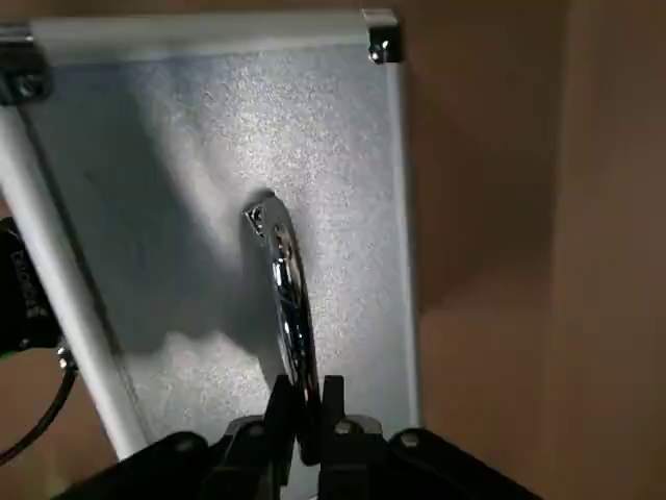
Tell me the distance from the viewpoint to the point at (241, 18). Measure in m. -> Looks like 0.159 meters.
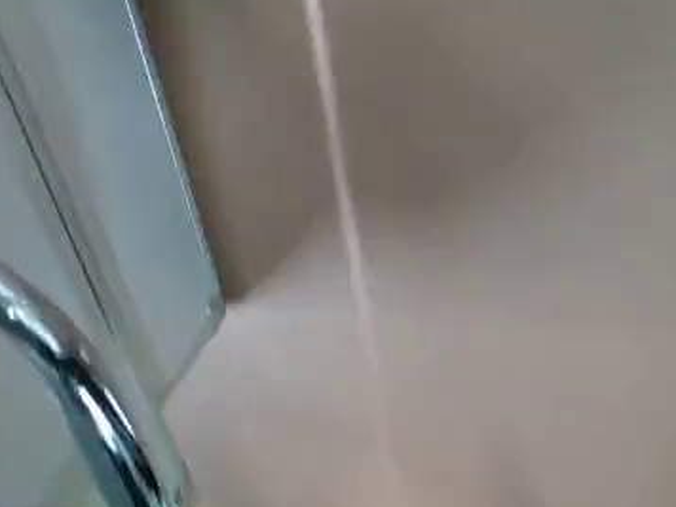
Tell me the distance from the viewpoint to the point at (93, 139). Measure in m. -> Looks like 0.280 meters.
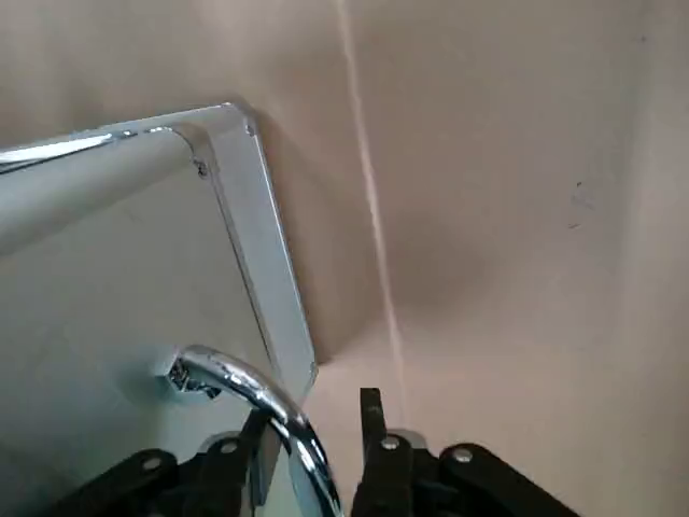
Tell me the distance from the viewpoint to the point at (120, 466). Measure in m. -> Looks like 0.101 meters.
